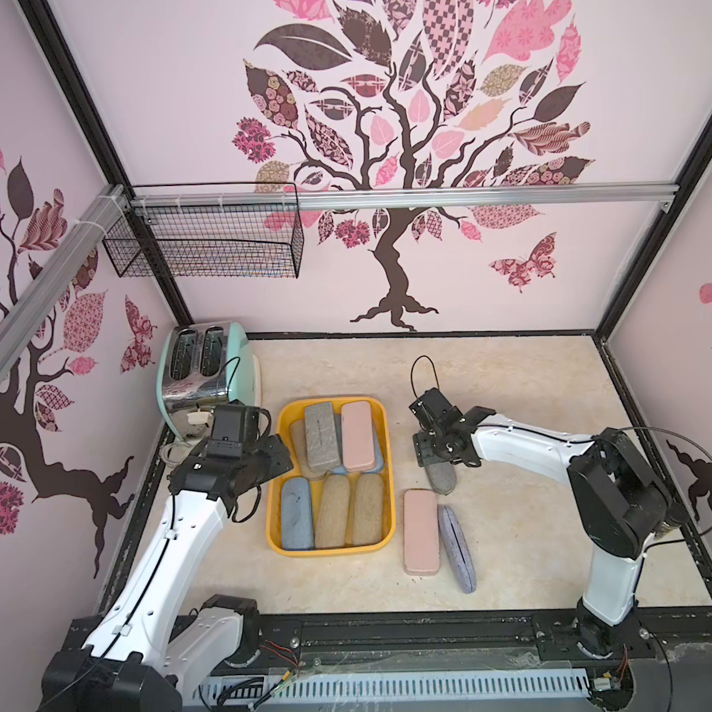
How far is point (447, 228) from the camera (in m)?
1.040
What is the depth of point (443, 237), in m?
1.064
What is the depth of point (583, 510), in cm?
51.8
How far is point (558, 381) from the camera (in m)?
1.141
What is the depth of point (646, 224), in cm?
103.7
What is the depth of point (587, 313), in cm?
126.2
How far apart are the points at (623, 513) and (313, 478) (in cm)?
61.1
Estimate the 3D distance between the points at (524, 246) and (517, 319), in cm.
22.8
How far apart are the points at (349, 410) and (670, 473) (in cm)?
76.8
